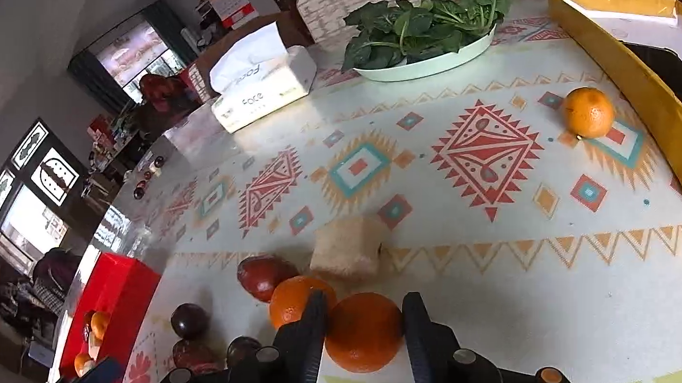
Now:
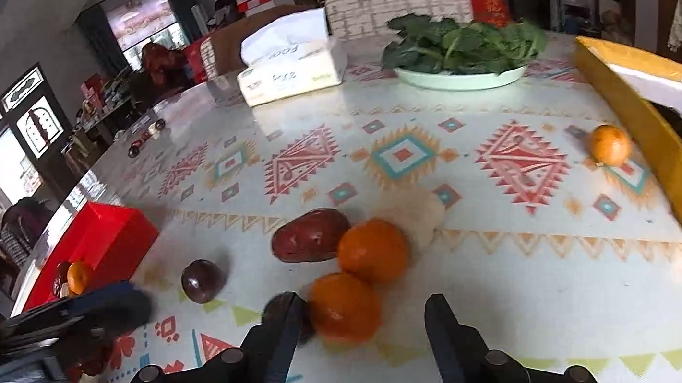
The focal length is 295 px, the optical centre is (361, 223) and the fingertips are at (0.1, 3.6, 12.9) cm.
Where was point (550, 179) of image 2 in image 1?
[517, 167]
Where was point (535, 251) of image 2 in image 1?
[492, 265]
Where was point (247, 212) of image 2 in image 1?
[225, 249]
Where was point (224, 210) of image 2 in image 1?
[208, 248]
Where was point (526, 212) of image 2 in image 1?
[486, 215]
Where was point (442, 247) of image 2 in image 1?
[389, 271]
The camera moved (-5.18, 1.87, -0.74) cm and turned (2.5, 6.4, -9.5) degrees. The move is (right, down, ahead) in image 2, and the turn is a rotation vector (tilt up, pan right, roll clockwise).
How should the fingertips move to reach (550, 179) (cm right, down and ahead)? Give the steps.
Same point in image 1: (517, 167)
Lens distortion: too large to triangulate
Depth ≈ 16.9 cm
Right of the camera ≈ 12.8 cm
Down from the camera ≈ -3.0 cm
From the fingertips = (right, down, depth) - fingertips = (12.8, -3.0, 16.9) - (0.1, 3.6, 12.9) = (12.7, -6.6, 4.0) cm
Would closing now pinch that exact spot? no
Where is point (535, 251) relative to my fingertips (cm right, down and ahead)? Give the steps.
Same point in image 1: (492, 265)
Lens distortion: too large to triangulate
Depth ≈ 14.0 cm
Right of the camera ≈ 9.4 cm
Down from the camera ≈ 1.5 cm
From the fingertips = (right, down, depth) - fingertips = (9.4, 1.5, 14.0) - (0.1, 3.6, 12.9) = (9.3, -2.1, 1.1) cm
Would closing now pinch that exact spot? no
